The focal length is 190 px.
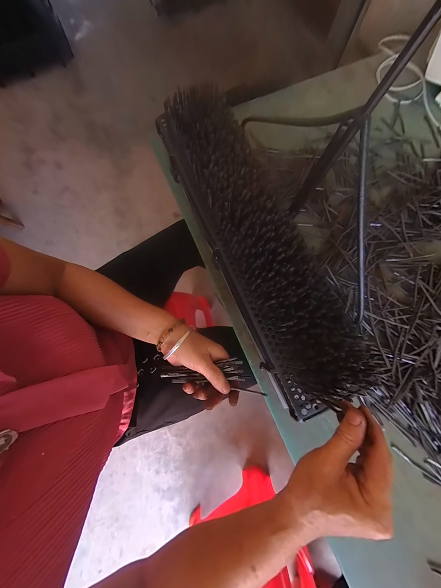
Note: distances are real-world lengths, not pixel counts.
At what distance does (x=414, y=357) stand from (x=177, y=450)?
3.207ft

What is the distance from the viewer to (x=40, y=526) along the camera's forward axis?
14.8 cm

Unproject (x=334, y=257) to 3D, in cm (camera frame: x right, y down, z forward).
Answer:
(24.0, -7.8, 39.9)

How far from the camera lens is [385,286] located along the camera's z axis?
388 mm

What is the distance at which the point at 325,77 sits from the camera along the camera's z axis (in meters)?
0.479

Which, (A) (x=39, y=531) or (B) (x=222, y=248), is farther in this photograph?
(B) (x=222, y=248)

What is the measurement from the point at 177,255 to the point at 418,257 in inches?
23.17

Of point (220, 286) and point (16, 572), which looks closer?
point (16, 572)

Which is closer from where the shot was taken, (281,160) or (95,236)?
(281,160)

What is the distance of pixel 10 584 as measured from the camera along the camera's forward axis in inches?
4.94

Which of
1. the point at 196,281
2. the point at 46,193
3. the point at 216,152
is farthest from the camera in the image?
the point at 46,193

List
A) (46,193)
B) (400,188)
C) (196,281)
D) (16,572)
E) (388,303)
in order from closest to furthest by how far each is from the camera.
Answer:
(16,572) < (388,303) < (400,188) < (196,281) < (46,193)

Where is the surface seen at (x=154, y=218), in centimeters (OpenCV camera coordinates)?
(-37.3, -42.7, 106.4)

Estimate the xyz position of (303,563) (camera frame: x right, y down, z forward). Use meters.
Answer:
(0.312, 1.018, 0.714)

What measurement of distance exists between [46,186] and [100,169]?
402mm

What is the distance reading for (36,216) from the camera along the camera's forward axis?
1112 millimetres

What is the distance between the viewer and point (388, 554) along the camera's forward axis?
0.315m

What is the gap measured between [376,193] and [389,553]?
0.684m

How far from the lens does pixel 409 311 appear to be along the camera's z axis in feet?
1.240

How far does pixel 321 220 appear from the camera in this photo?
1.393 feet

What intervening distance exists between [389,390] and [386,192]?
43.3cm

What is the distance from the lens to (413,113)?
494mm

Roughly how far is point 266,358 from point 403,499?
33.2 cm
